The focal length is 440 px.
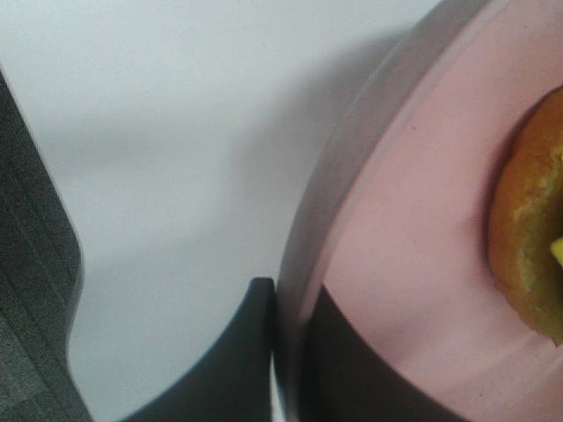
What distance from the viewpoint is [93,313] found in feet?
0.607

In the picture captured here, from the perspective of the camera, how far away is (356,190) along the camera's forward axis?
7.8cm

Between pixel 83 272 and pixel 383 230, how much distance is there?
0.126 m

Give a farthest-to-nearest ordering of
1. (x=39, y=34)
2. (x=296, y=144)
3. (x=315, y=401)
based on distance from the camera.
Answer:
(x=296, y=144) > (x=39, y=34) > (x=315, y=401)

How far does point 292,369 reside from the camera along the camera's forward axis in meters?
0.096

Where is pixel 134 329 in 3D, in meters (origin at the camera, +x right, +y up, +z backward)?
(-0.065, -0.059, -0.194)

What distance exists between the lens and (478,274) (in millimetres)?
148

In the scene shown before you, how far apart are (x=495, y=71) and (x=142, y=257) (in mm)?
148

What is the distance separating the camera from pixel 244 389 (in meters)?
0.068

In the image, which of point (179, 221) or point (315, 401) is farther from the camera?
point (179, 221)

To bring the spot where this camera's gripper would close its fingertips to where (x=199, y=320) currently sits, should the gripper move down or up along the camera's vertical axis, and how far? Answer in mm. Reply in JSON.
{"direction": "down", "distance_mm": 28}

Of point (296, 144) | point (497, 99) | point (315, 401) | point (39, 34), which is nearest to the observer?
point (315, 401)

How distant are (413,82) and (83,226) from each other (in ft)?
0.477

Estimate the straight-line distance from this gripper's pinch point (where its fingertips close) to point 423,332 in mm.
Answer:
53

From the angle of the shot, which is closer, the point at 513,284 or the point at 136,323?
the point at 513,284

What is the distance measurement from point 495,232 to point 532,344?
0.054m

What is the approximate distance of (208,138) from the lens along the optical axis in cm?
18.7

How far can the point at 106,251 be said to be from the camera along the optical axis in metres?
0.181

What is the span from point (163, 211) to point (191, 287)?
0.130ft

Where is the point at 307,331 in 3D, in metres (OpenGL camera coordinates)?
(0.005, -0.028, -0.090)

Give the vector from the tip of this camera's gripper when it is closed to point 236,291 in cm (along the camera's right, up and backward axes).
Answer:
(-2.2, -1.6, -9.2)

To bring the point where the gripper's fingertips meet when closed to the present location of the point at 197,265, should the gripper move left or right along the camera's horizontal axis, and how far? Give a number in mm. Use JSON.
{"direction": "left", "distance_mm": 38}

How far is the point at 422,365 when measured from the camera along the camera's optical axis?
145 millimetres

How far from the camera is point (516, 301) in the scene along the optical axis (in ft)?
0.468

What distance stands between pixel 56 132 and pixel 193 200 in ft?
0.192

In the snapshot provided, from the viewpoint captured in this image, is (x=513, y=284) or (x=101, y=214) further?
(x=101, y=214)

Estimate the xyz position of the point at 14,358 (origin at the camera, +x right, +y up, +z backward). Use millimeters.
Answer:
(-540, -332, -897)
